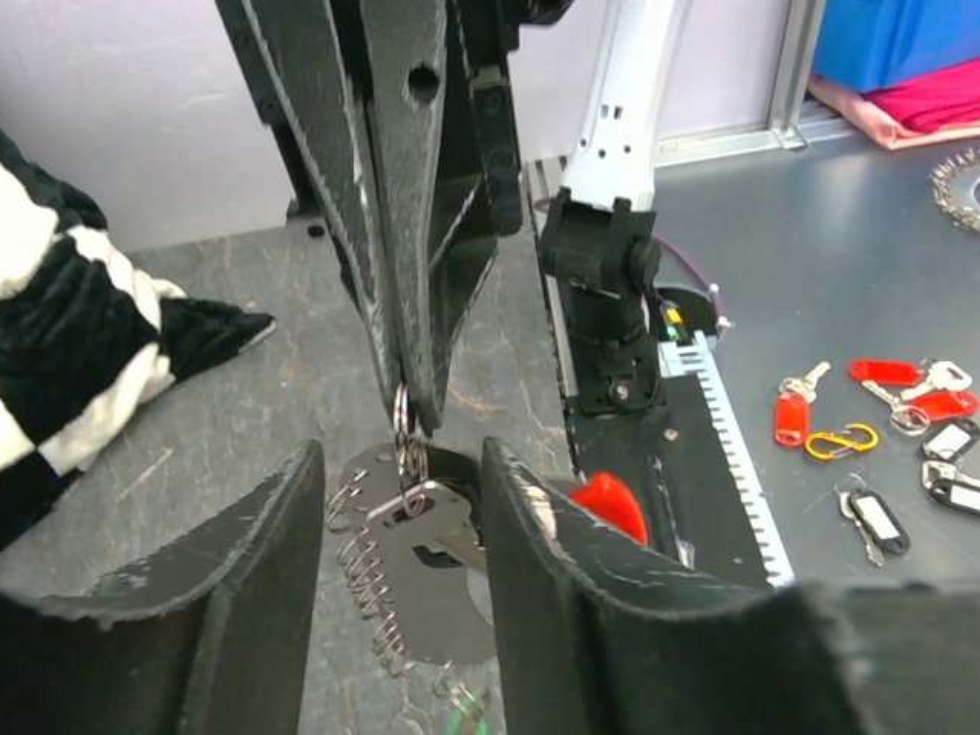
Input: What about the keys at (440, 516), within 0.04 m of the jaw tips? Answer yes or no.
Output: Yes
